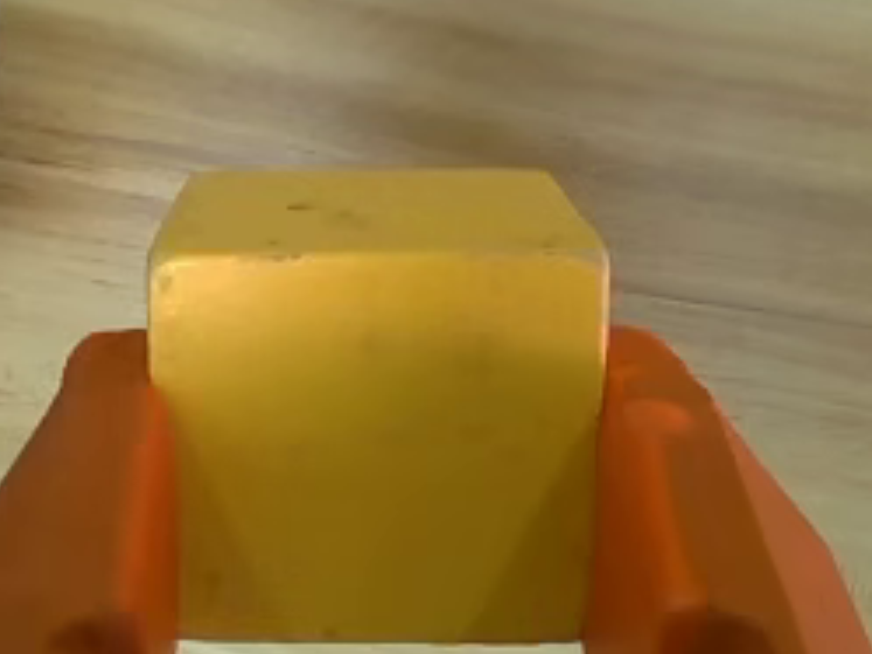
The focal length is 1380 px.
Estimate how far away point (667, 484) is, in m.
0.111
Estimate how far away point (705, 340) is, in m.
0.270
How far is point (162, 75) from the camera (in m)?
0.272
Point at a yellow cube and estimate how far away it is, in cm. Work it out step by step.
Location: (372, 337)
Edge pixels: (169, 407), (597, 407)
Size in the image = 597 - 169 = 428 px
Physical size ≈ 3.9 cm
Depth = focal length · physical size / size in the image = 1380 · 3.9 / 428 = 12.6 cm
